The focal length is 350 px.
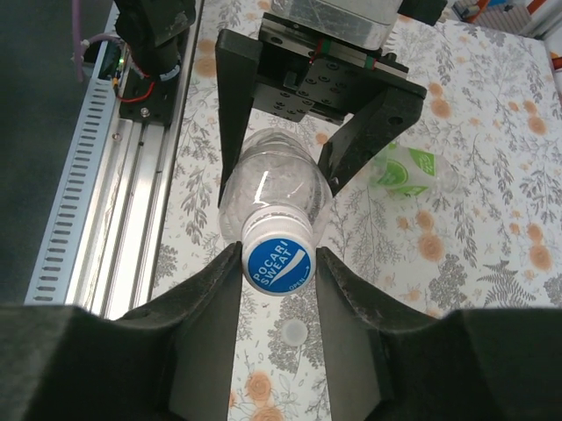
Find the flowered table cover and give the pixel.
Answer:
[492, 219]

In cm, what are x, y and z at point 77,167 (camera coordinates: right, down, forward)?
(-26.5, -5.4, 44.3)

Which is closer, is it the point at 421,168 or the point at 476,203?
the point at 421,168

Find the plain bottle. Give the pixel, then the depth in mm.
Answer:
(274,189), 170 mm

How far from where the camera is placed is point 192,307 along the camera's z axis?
8.1 centimetres

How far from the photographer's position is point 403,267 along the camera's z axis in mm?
489

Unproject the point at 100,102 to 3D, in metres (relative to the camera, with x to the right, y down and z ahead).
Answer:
(-0.255, -0.150, 0.479)

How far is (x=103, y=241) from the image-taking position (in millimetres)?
419

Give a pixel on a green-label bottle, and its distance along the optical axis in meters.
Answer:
(404,168), 0.476 meters

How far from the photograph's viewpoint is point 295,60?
0.630ft

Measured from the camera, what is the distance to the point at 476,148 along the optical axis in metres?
0.593

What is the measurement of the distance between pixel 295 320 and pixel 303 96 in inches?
11.87

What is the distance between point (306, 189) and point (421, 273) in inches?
15.06

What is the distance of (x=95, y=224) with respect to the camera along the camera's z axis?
424 millimetres

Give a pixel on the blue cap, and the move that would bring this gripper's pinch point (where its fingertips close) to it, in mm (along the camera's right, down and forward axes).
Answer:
(279, 263), offset (1, 2, -13)

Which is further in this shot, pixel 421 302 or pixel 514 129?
pixel 514 129

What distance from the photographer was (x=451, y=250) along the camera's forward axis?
1.690 feet

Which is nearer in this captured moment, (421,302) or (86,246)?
(86,246)

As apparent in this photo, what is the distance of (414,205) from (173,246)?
356mm

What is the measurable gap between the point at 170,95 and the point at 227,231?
379 millimetres

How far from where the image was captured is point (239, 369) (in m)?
0.402
